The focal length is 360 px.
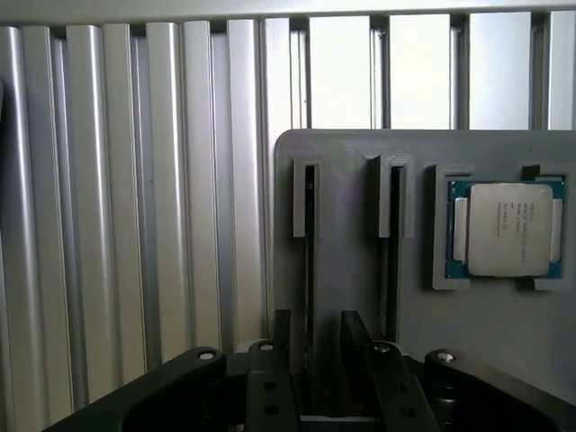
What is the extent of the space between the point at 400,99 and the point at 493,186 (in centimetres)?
6.2

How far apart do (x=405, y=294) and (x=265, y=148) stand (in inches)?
3.99

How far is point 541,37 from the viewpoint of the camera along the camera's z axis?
17.9 centimetres

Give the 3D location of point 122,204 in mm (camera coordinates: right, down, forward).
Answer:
(-87, -8, 186)

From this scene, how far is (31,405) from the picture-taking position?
190 millimetres

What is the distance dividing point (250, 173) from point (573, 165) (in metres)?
0.152

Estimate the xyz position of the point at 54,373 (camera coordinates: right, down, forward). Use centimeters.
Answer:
(-12.6, 8.3, 19.0)

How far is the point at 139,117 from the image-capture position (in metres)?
0.184

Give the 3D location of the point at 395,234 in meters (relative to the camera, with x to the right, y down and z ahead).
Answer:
(0.048, 0.006, 0.157)

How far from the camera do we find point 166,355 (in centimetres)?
18.8

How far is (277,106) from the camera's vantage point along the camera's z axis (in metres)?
0.180

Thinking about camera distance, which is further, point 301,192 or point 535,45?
point 535,45

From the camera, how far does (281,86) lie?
18.0cm

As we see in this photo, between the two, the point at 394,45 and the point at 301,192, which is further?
the point at 394,45

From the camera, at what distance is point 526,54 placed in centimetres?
17.7

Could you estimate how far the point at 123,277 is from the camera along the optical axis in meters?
0.187

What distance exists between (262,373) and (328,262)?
0.289ft

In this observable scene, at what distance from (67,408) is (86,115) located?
15.8 centimetres

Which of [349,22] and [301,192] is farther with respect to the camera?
[349,22]

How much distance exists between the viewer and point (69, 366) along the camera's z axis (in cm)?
18.9

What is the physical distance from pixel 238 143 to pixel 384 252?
91 millimetres
